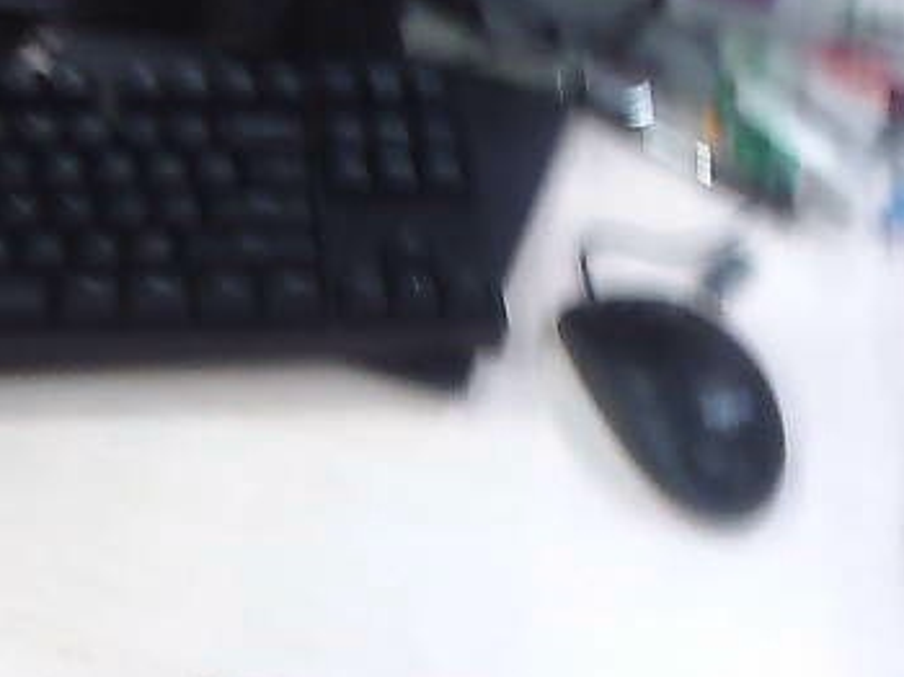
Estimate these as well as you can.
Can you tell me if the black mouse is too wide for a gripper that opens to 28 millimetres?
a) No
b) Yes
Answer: b
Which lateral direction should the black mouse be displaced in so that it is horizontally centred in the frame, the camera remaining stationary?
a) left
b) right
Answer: a
